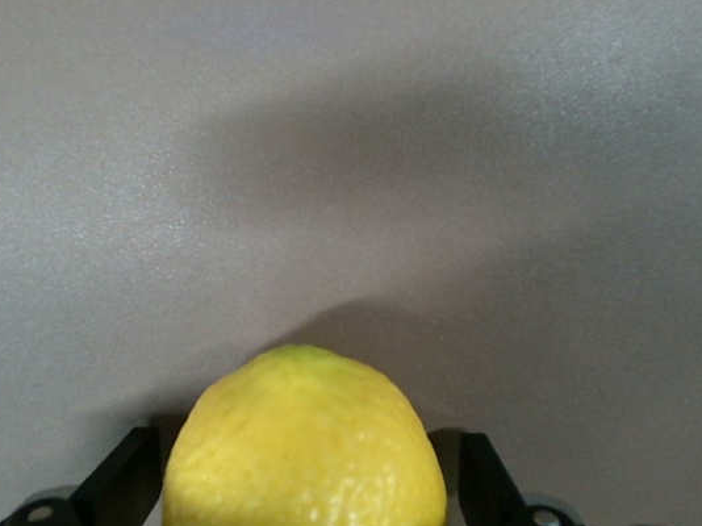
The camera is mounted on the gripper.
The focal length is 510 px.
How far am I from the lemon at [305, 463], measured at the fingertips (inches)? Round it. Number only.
3
